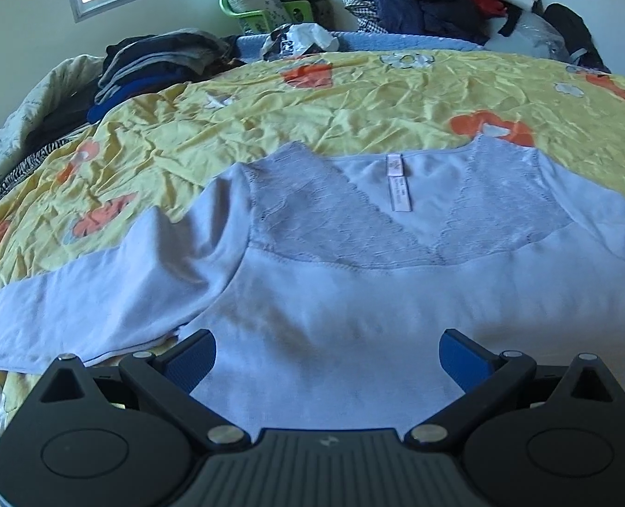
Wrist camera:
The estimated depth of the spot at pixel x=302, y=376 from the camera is 16.7 cm.
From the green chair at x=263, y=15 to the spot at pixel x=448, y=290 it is 192.5 cm.
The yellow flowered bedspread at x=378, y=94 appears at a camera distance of 41.2 cm.
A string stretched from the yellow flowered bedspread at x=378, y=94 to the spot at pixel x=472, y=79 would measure 17.0 cm.
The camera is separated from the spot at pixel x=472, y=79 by 44.1 cm.
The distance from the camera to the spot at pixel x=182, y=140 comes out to 40.1 cm.
